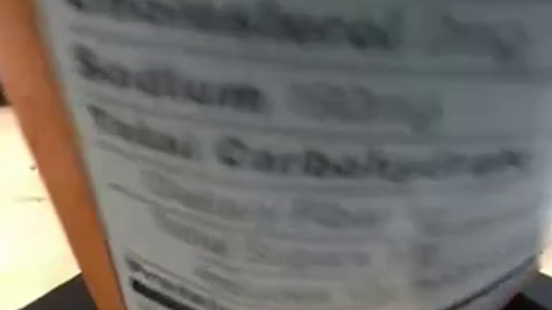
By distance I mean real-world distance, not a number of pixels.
How much is the distance from point (36, 218) to point (42, 285)?
=> They're about 0.039 m apart.
closer to camera: point (36, 218) or point (450, 273)?
=> Point (450, 273) is nearer.
Give me the range from the camera to point (94, 291).
=> 0.072 m, roughly.
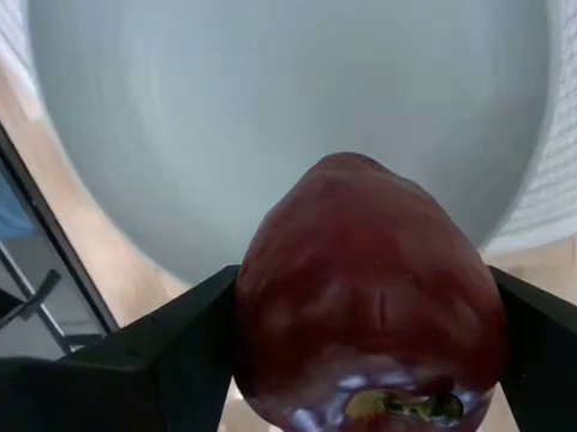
How much is the distance from point (61, 190) to the fruit near (370, 313)?
=> They're about 0.225 m apart.
closer to camera: point (65, 232) or the fruit near (370, 313)?
=> The fruit near (370, 313) is nearer.
Give me the range from the camera to point (355, 180).
=> 0.092 m, roughly.
